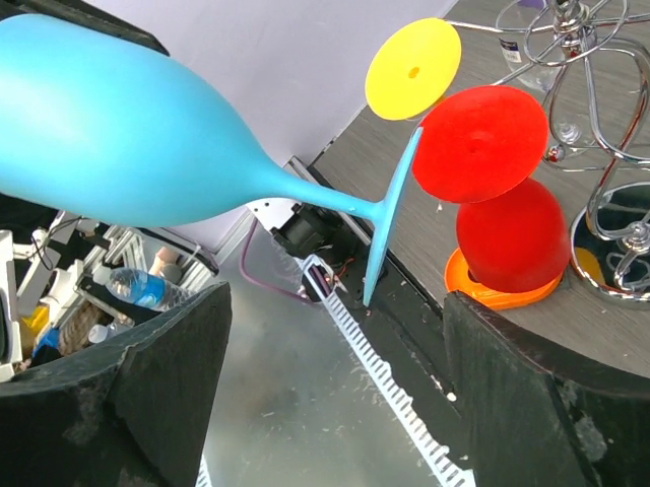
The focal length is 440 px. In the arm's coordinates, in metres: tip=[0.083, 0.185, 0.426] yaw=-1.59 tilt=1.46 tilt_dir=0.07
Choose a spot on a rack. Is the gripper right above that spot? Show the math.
Rack: at (649, 264)
Going straight down, the gripper lands at: (593, 436)
Error right in the image ≈ 0.099 m
Error up in the image ≈ 0.156 m
Image right, in the arm's axes = (cos(yaw), sin(yaw)) = (cos(-1.59), sin(-1.59)) = (-0.019, -1.000)
Image up, in the arm's axes = (-sin(yaw), cos(yaw)) = (1.000, -0.019)
Move = error right × image right + error up × image up = 0.099 × (-0.019, -1.000) + 0.156 × (1.000, -0.019) = (0.154, -0.102) m
Goal = tip + move = (0.083, 0.185) + (0.154, -0.102) = (0.237, 0.083) m
Distance to move = √(0.154² + (-0.102)²) = 0.185 m
Lined up (within 0.02 m)? 0.185 ≥ 0.02, so no
